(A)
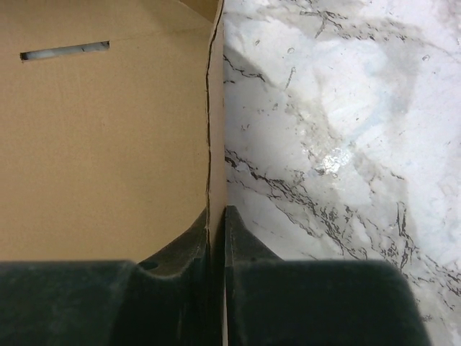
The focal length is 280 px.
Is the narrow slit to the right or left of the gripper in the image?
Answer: left
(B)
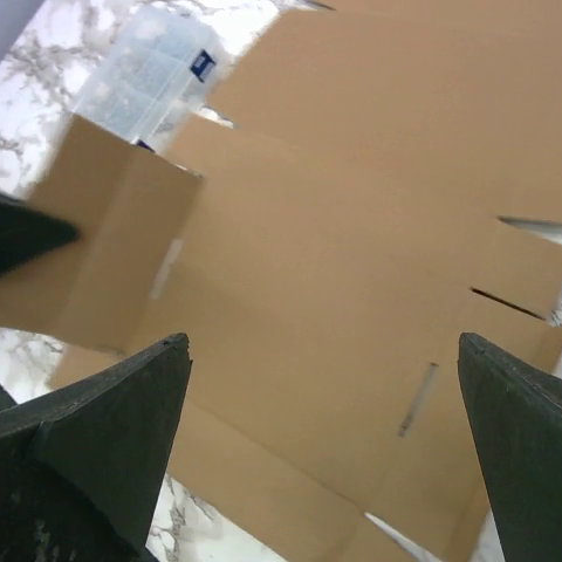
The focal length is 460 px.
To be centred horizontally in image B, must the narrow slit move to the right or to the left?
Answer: left
